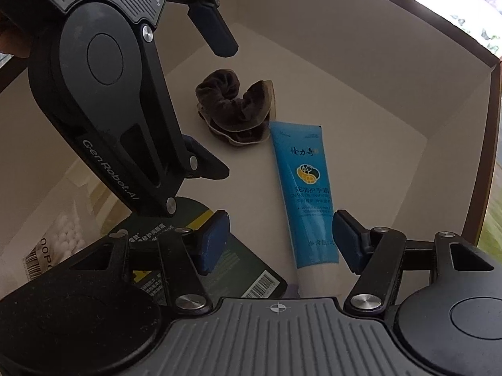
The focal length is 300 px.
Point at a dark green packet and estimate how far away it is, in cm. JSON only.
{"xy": [238, 271], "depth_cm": 18.2}
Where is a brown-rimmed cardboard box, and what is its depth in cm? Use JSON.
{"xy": [358, 36], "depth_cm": 23.6}
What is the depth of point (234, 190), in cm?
22.0
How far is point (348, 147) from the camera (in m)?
0.251
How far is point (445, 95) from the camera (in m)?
0.222
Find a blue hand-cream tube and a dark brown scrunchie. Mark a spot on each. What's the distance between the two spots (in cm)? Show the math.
Blue hand-cream tube: at (306, 187), depth ≈ 21.0 cm
Dark brown scrunchie: at (235, 104), depth ≈ 21.9 cm
Difference across the image ≈ 8.0 cm
Depth difference = 21.9 - 21.0 = 0.9 cm
Total distance = √(difference across the image² + depth difference²) = √(8.0² + 0.9²) = 8.1 cm
